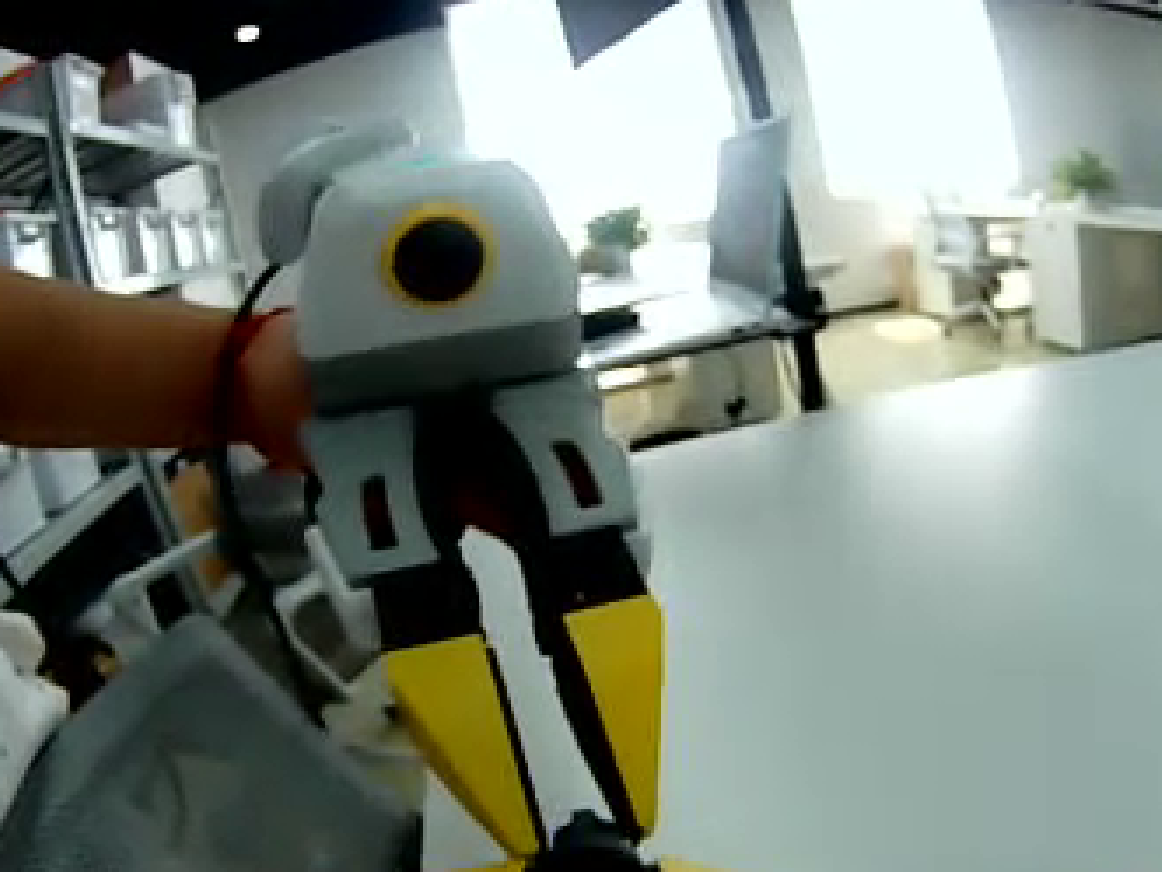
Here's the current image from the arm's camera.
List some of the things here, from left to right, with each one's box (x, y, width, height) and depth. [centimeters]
- white storage box: [28, 448, 74, 67], 157.6 cm
- white storage box: [88, 203, 56, 81], 179.6 cm
- white storage box: [136, 207, 42, 70], 208.4 cm
- green potted plant: [578, 207, 73, 70], 319.6 cm
- computer monitor: [707, 119, 81, 182], 92.1 cm
- white office chair: [928, 203, 94, 137], 382.9 cm
- green potted plant: [1050, 147, 66, 56], 323.5 cm

